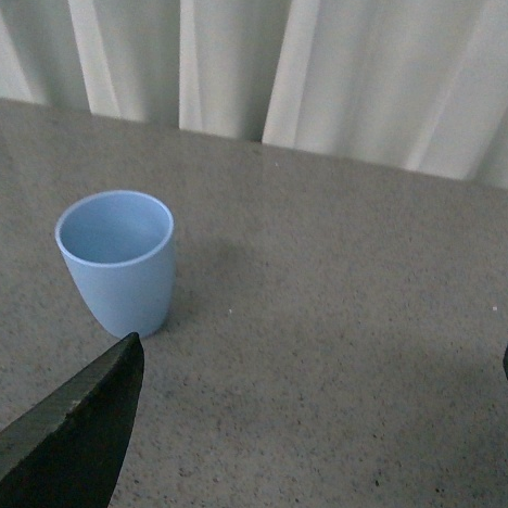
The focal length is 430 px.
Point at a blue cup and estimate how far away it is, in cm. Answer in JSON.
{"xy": [114, 235], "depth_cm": 33.5}
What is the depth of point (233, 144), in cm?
62.7
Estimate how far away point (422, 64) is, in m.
0.53
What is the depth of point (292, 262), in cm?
45.6
